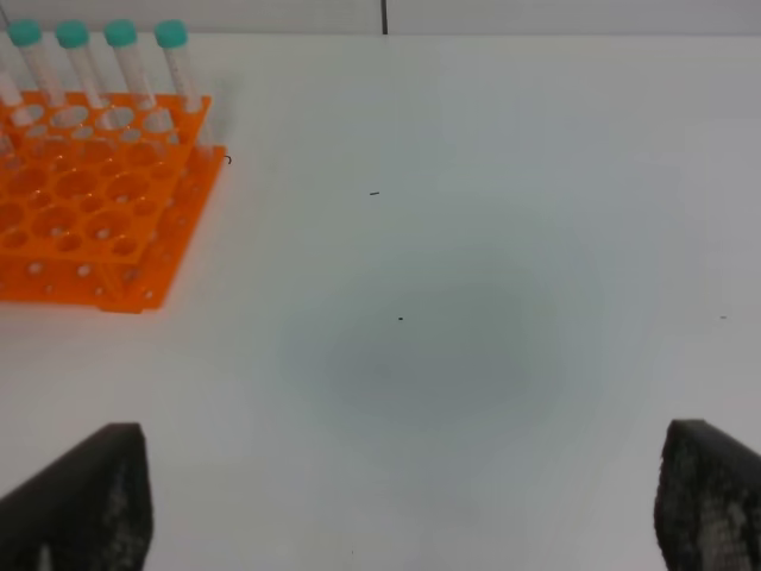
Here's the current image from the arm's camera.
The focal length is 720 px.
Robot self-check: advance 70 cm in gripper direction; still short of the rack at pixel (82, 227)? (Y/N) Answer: N.
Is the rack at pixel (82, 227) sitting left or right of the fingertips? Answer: left
